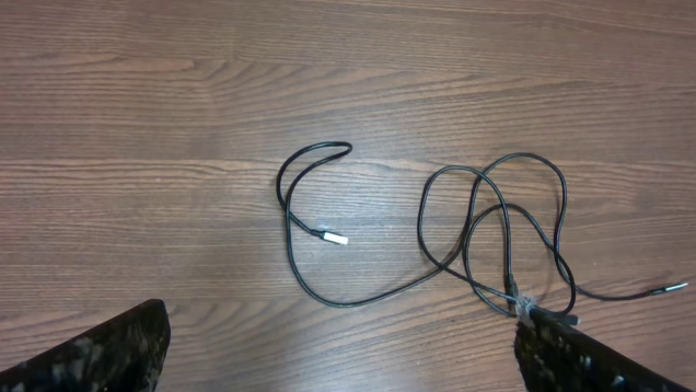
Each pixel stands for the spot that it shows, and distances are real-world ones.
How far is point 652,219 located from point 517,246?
220mm

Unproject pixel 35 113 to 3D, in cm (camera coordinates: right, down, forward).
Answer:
(-34.6, -9.2, 39.0)

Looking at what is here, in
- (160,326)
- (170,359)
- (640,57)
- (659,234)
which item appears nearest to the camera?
(160,326)

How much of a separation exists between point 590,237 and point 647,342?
15.7 cm

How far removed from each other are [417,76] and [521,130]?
0.162m

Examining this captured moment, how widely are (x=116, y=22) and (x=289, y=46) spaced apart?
0.669ft

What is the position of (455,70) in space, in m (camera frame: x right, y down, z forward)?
(0.147, -0.171, 0.483)

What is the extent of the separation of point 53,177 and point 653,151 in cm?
78.4

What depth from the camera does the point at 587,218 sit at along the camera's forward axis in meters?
0.483

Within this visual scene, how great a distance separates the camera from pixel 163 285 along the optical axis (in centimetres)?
38.7

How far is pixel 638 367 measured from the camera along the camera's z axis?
0.065 meters

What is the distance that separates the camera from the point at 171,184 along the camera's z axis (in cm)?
40.3

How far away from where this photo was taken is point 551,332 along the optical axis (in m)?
0.082

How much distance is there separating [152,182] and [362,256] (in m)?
0.255

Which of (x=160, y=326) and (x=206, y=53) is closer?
(x=160, y=326)

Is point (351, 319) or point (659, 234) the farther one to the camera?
point (659, 234)

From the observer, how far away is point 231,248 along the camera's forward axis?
1.324 ft

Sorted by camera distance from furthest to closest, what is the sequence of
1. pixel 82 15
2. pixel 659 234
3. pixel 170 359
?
1. pixel 659 234
2. pixel 82 15
3. pixel 170 359

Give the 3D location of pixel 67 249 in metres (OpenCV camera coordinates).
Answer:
(-0.300, 0.057, 0.376)

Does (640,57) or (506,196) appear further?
(640,57)

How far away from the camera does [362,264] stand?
0.425 m

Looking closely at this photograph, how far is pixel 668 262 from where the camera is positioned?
49.4cm

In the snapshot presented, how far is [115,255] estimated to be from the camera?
383 mm
